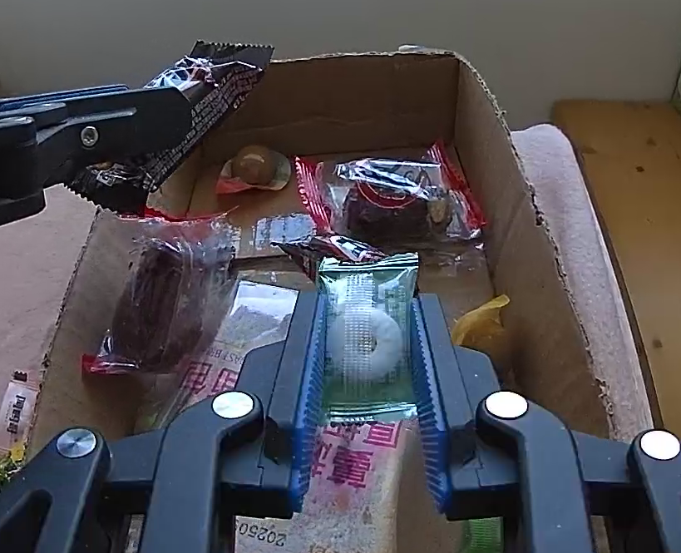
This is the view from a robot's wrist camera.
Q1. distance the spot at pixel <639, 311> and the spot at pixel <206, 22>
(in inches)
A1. The distance is about 26.1 inches.

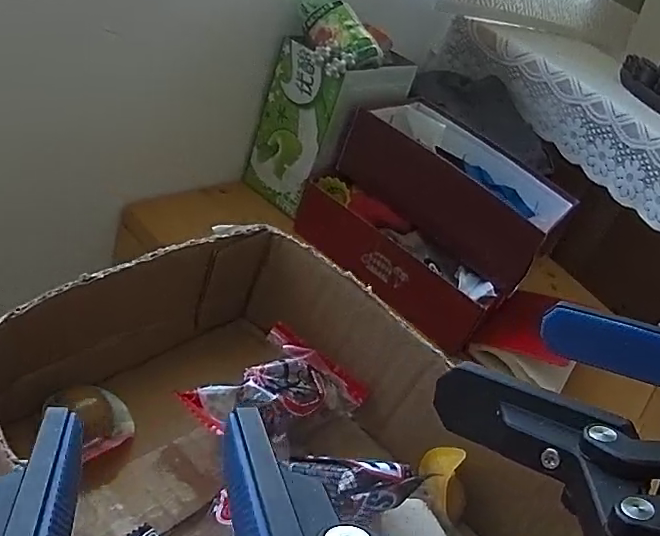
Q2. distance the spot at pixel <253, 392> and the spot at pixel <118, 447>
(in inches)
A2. The distance is about 2.5 inches.

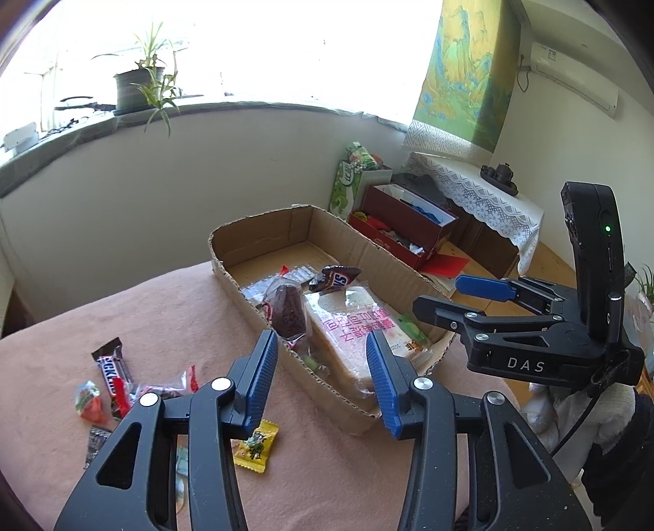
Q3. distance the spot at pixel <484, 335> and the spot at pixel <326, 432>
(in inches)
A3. The distance is about 6.0 inches.

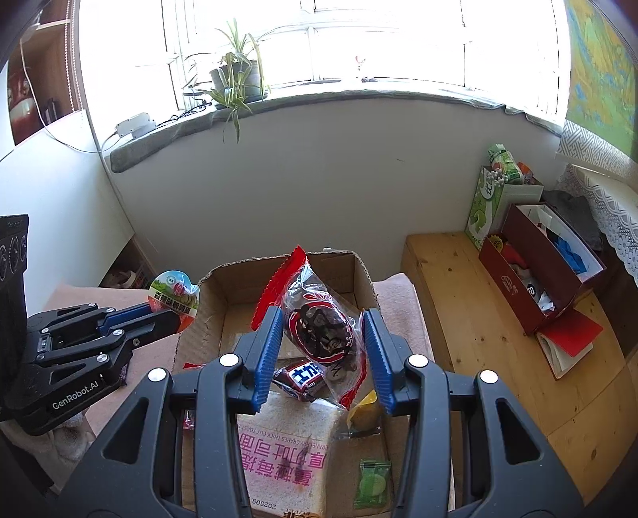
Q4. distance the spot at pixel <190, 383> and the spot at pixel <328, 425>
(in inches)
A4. The distance is about 4.9 inches.

